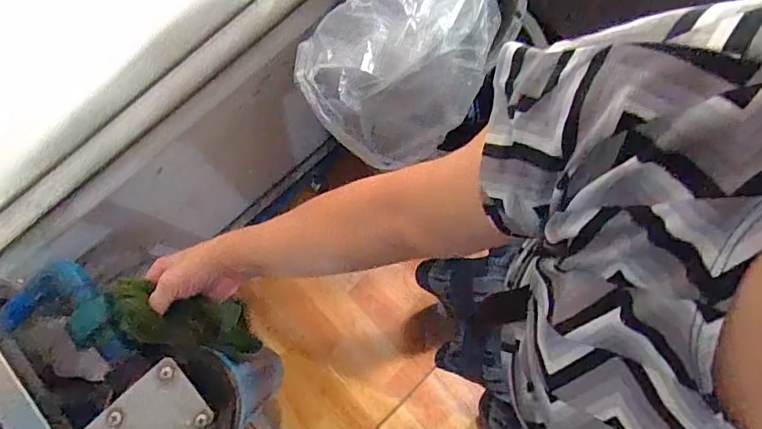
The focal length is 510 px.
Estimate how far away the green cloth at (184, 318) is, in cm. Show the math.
Endpoints: (111, 320), (261, 342)
Real span ≈ 16.9 cm
Span in pixels = sqrt((261 - 111)^2 + (342 - 320)^2) = 152 px
Depth = focal length * real span / span in pixels = 510 * 16.9 / 152 = 56.7 cm
